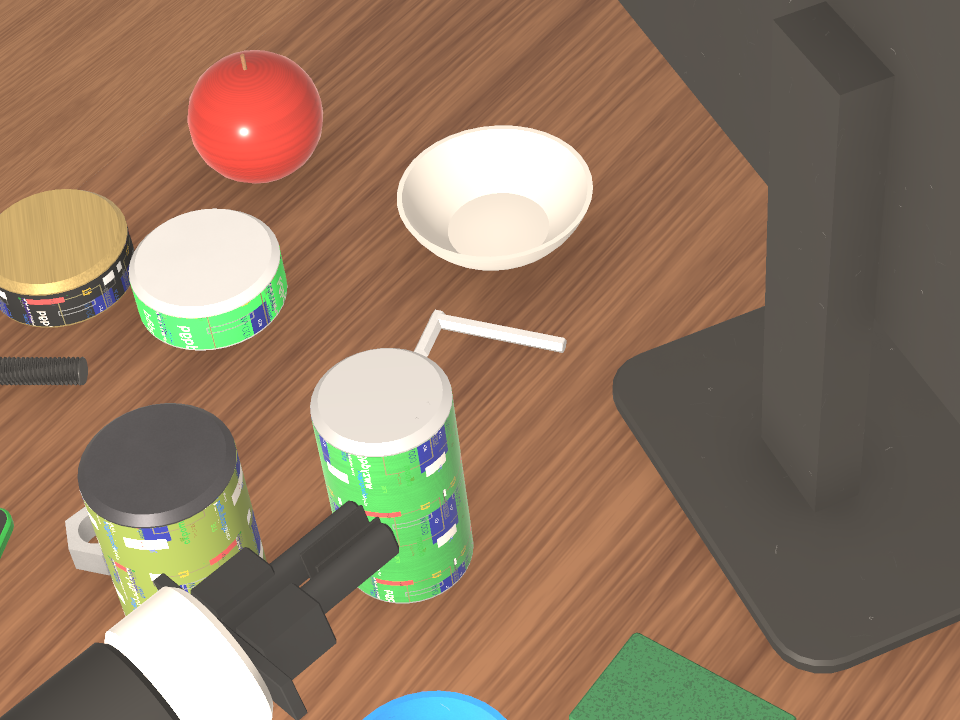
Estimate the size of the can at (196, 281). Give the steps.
True size ≈ 8.3 cm
Edge pixels: (134, 297), (281, 261)
Apparent size = √((281 − 134)² + (297 − 261)²) = 151 px
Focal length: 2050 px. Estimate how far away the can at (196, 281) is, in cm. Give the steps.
Distance from the camera = focal length × true size / apparent size = 2050 × 8.3 / 151 = 112.7 cm
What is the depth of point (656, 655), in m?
0.95
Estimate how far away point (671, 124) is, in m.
1.23
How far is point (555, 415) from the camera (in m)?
1.09
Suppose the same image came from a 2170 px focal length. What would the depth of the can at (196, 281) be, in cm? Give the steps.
Distance from the camera = focal length × true size / apparent size = 2170 × 8.3 / 151 = 119.3 cm
